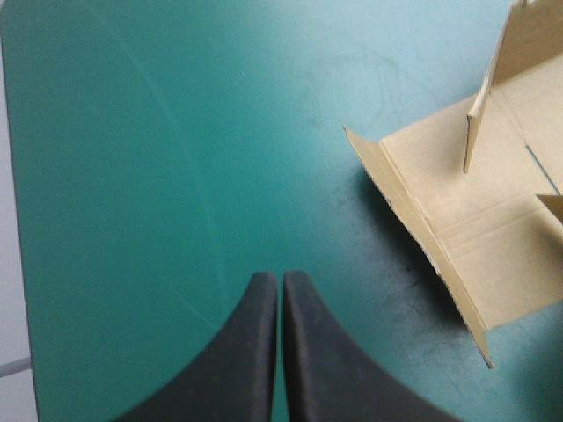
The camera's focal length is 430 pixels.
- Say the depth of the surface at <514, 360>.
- 32.8 centimeters or so.
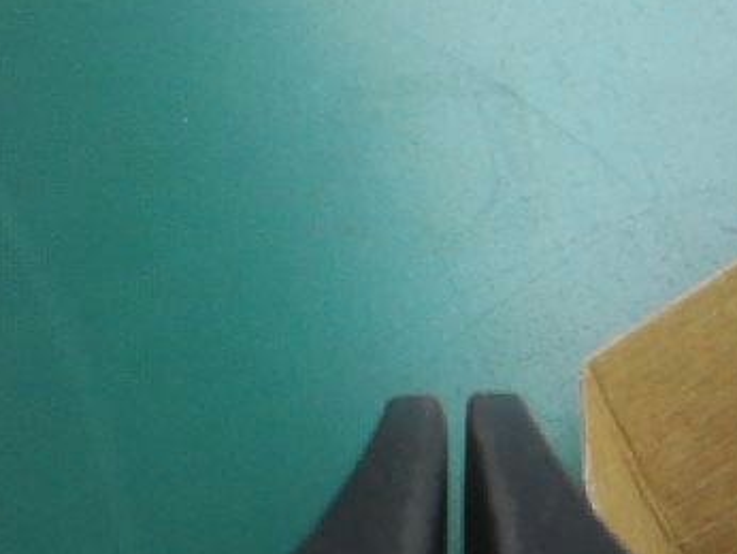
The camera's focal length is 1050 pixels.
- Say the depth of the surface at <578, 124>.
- 42.7 centimeters or so.
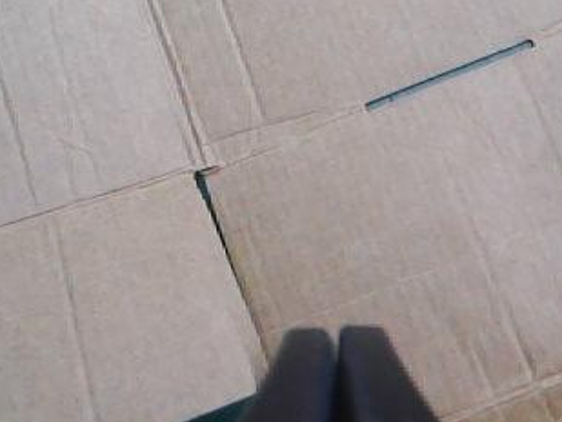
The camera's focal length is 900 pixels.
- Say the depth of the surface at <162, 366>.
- 26.0 centimeters or so.
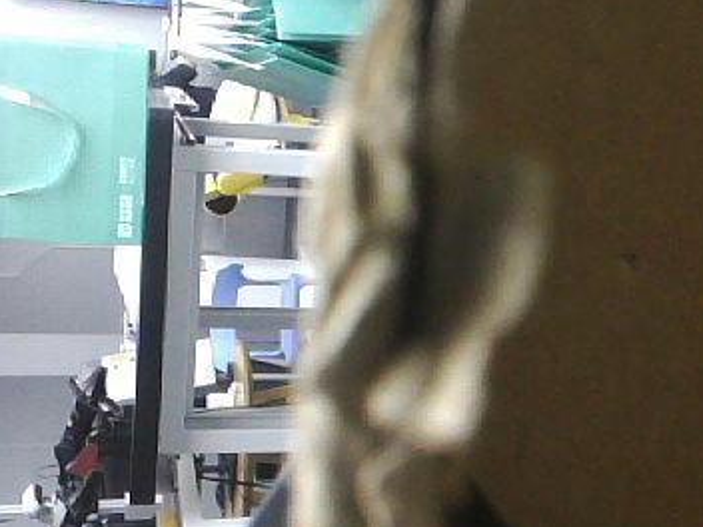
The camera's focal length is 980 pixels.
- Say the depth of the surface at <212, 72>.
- 222.5 centimeters or so.
